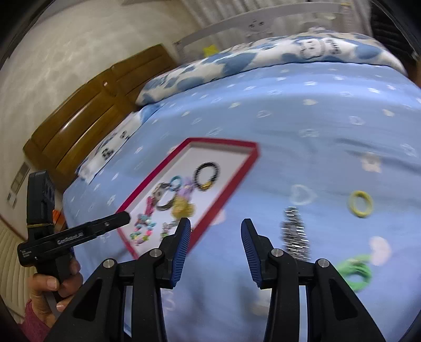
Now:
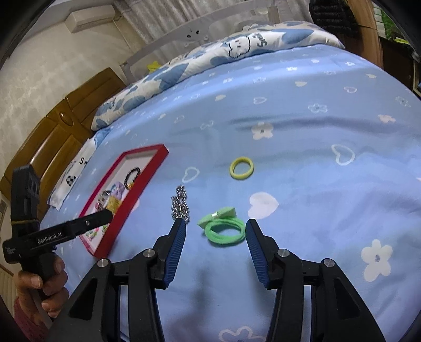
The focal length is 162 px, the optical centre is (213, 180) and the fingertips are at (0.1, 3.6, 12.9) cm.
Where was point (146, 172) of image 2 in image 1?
[237, 176]
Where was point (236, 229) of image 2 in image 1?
[361, 275]
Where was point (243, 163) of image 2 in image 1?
[361, 198]
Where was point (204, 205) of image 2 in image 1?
[326, 241]
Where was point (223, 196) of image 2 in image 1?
[345, 233]
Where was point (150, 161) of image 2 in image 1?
[242, 162]
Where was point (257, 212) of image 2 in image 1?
[378, 259]
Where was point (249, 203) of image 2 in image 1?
[371, 247]
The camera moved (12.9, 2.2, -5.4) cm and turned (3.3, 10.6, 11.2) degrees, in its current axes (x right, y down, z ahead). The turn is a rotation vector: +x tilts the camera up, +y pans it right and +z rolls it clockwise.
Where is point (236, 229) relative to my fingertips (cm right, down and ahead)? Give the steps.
Match in image 1: (361, 275)
Lens distortion: too large to triangulate
Estimated depth ≈ 17.2 cm
Right of the camera ≈ 2.5 cm
Down from the camera ≈ 5.5 cm
From the fingertips = (right, down, depth) - fingertips = (2.5, 5.5, 17.2) - (0.1, 3.6, 12.9) = (2.4, 1.9, 4.3) cm
Is that point where the fingertips would close? no
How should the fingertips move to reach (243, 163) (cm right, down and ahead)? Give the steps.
Match in image 1: (361, 198)
Lens distortion: too large to triangulate
Estimated depth ≈ 24.3 cm
Right of the camera = (x - centre x) * depth / focal length = (243 - 213) * 24.3 / 162 = 4.5 cm
Down from the camera = (y - centre y) * depth / focal length = (163 - 180) * 24.3 / 162 = -2.6 cm
From the fingertips = (right, down, depth) - fingertips = (4.5, -2.6, 24.3) - (0.1, 3.6, 12.9) = (4.4, -6.2, 11.4) cm
Is that point where the fingertips would close? no
